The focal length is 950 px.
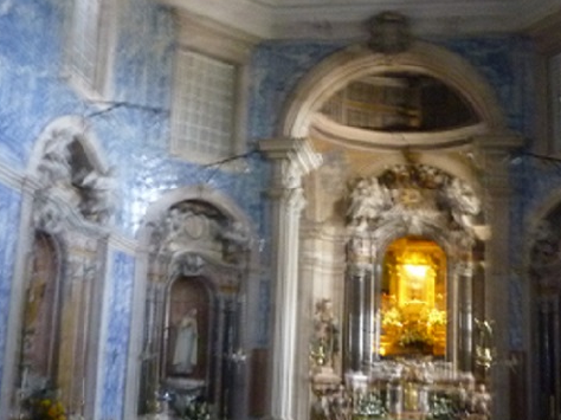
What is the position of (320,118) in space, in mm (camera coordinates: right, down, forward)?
(845, -1915, 20185)

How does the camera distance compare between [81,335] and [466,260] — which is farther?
[466,260]

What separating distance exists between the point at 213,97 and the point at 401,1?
3.98 meters

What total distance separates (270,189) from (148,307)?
10.3 feet

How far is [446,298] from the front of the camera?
1983 cm

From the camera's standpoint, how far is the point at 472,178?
20.1 m

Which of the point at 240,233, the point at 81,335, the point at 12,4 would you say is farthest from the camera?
the point at 240,233

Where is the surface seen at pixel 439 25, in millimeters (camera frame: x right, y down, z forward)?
(3001, -3472, 17945)

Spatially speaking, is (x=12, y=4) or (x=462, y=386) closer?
(x=12, y=4)

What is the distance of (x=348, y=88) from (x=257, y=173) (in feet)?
14.6

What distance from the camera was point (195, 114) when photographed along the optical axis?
17.4 meters

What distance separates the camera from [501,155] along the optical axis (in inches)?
661

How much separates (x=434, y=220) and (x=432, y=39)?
13.5ft

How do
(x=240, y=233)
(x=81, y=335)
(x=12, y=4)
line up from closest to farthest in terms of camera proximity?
(x=12, y=4) < (x=81, y=335) < (x=240, y=233)

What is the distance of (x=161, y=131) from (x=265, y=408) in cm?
513

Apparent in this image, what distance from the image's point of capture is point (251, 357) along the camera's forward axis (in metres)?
16.8

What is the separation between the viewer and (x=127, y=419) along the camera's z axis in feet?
49.8

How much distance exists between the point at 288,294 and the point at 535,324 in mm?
4390

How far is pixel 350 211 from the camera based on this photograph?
20223 millimetres

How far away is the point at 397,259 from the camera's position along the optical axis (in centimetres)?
2043

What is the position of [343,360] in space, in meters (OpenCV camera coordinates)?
(1.30, 3.09, 19.46)

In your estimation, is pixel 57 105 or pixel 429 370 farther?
pixel 429 370

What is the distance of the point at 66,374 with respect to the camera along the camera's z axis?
1378cm
